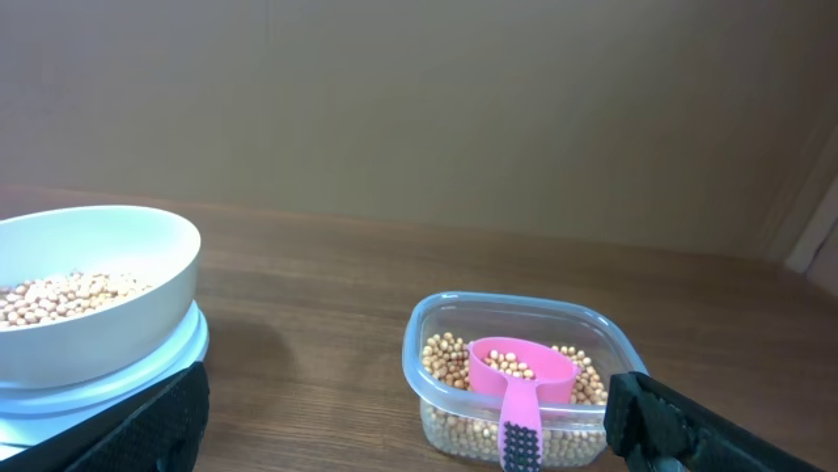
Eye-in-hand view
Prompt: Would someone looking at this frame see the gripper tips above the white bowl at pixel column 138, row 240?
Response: No.

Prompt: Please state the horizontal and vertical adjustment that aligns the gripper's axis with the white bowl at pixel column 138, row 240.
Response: Go 23.9 cm to the left and 8.3 cm down.

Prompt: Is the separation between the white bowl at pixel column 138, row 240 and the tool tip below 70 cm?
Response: yes

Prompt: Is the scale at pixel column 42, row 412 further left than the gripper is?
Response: yes

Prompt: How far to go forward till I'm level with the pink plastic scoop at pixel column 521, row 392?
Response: Something like 11.7 cm.

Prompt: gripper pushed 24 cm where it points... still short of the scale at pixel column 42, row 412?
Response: no

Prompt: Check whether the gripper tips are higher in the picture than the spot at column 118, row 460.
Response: Yes.

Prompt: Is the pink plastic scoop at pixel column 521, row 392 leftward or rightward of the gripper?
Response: From what I can see, right.

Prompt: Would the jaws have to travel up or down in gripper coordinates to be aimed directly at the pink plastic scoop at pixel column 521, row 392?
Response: It's down in the gripper's frame.

